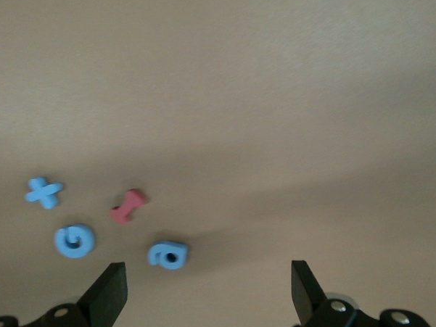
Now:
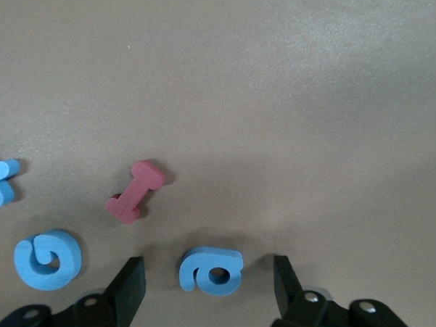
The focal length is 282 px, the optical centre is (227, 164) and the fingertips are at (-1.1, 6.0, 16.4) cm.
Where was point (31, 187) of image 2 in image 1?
[67, 198]
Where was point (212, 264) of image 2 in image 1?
[168, 251]
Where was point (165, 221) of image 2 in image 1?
[143, 223]
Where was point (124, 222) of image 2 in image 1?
[119, 223]
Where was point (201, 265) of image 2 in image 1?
[162, 251]
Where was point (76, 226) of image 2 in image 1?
[92, 222]
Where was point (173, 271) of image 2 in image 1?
[146, 252]
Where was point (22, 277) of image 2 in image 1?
[58, 248]
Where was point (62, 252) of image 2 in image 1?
[83, 237]
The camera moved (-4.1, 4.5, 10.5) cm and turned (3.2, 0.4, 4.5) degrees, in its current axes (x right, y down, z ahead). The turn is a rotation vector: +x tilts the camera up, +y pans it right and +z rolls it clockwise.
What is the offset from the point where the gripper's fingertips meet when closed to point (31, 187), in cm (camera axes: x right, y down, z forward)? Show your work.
Match in image 1: (67, 198)
Lens distortion: small
With the camera's turn undone = (67, 198) rotated by (-3.2, -0.4, -4.5) degrees = (67, 227)
Disparity in y = 227 - 187 = 40 px
Pixels from centre = 227 - 164 = 63 px
Depth = (focal length * move down - pixels from centre * move ahead) / disparity = (282 * 4.5 - 63 * 10.5) / 40 = (1269 - 661.5) / 40 = 607.5 / 40 = 15.2 cm
Right of the camera = (x - centre x) * depth / focal length = (31 - 227) * 15.2 / 282 = -10.6 cm
Down from the camera = (y - centre y) * depth / focal length = (187 - 164) * 15.2 / 282 = 1.2 cm
Offset = (right, down, depth) - fingertips = (-10.6, 1.2, 15.2) - (-1.1, 6.0, 16.4) = (-9.5, -4.8, -1.2) cm
Between the fingers? no
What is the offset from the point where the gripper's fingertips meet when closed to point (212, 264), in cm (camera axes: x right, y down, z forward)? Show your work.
Match in image 1: (168, 251)
Lens distortion: small
With the camera's turn undone = (168, 251) rotated by (-3.2, -0.4, -4.5) degrees = (173, 273)
Disparity in x = 173 - 212 = -39 px
Pixels from centre = 173 - 227 = -54 px
Depth = (focal length * move right - pixels from centre * move ahead) / disparity = (282 * (-4.1) - (-54) * 10.5) / (-39) = (-1156.2 - (-567)) / (-39) = -589.2 / (-39) = 15.1 cm
Right of the camera = (x - centre x) * depth / focal length = (212 - 227) * 15.1 / 282 = -0.8 cm
Down from the camera = (y - centre y) * depth / focal length = (264 - 164) * 15.1 / 282 = 5.4 cm
Offset = (right, down, depth) - fingertips = (-0.8, 5.4, 15.1) - (-1.1, 6.0, 16.4) = (0.3, -0.6, -1.3) cm
Between the fingers? yes
